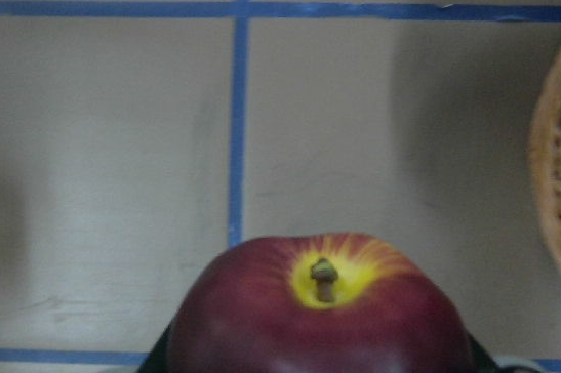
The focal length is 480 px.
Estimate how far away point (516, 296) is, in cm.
32.3
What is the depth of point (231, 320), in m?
0.11
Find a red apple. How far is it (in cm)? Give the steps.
Pixel: (329, 315)
Edge pixels: (176, 315), (458, 315)
Apparent size = 458 − 176 = 282 px
True size ≈ 7.2 cm
Depth = focal length × true size ÷ apparent size = 480 × 7.2 ÷ 282 = 12.3 cm
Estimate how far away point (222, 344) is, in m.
0.11
